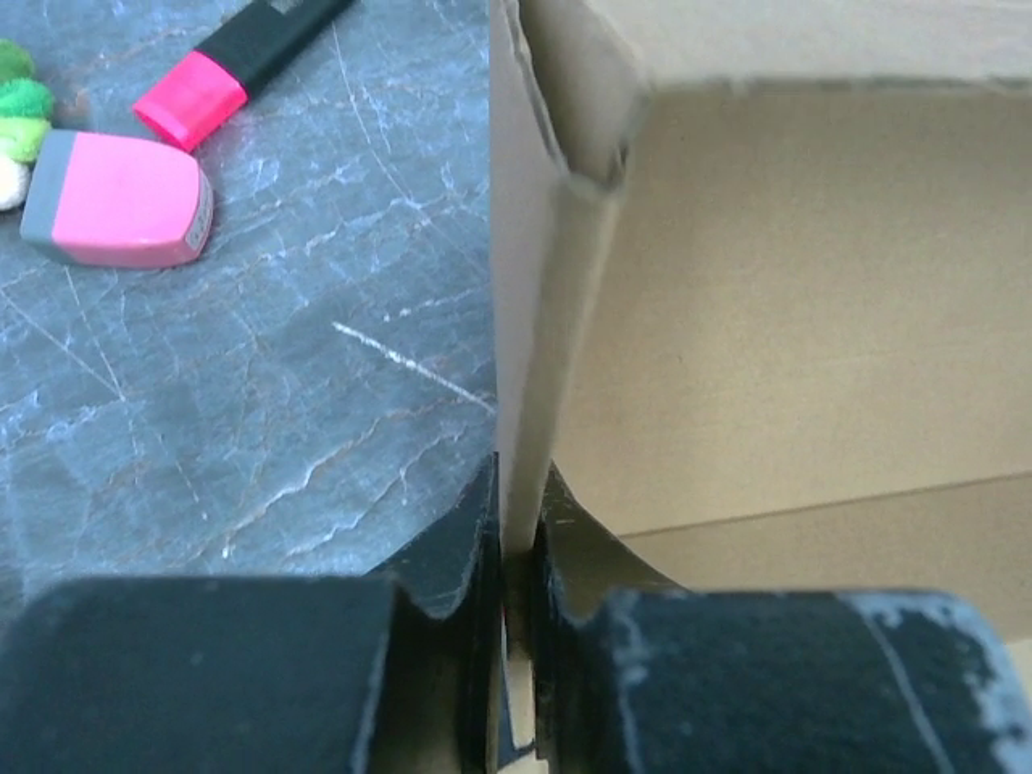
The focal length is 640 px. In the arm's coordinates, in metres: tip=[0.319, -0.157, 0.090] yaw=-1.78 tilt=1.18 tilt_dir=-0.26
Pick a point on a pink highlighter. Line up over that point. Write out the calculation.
Pink highlighter: pixel (233, 63)
Where the gripper would land: (518, 467)
Error right in the image ≈ -0.103 m
Error up in the image ≈ 0.160 m
Image right, in the arm's axes = (cos(yaw), sin(yaw)) = (cos(-1.78), sin(-1.78)) = (-0.208, -0.978)
Image up, in the arm's axes = (-sin(yaw), cos(yaw)) = (0.978, -0.208)
Move = error right × image right + error up × image up = -0.103 × (-0.208, -0.978) + 0.160 × (0.978, -0.208) = (0.178, 0.067) m
New position = tip + move = (0.319, -0.157) + (0.178, 0.067) = (0.497, -0.090) m
Length of the move = √(0.178² + 0.067²) = 0.190 m
Already lined up (within 0.02 m)? 0.190 ≥ 0.02, so no
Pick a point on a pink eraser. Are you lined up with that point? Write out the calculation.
Pink eraser: pixel (116, 199)
Where the gripper would land: (518, 467)
Error right in the image ≈ -0.132 m
Error up in the image ≈ 0.098 m
Image right, in the arm's axes = (cos(yaw), sin(yaw)) = (cos(-1.78), sin(-1.78)) = (-0.208, -0.978)
Image up, in the arm's axes = (-sin(yaw), cos(yaw)) = (0.978, -0.208)
Move = error right × image right + error up × image up = -0.132 × (-0.208, -0.978) + 0.098 × (0.978, -0.208) = (0.123, 0.109) m
New position = tip + move = (0.319, -0.157) + (0.123, 0.109) = (0.442, -0.048) m
Length of the move = √(0.123² + 0.109²) = 0.164 m
Lined up (within 0.02 m)? 0.164 ≥ 0.02, so no
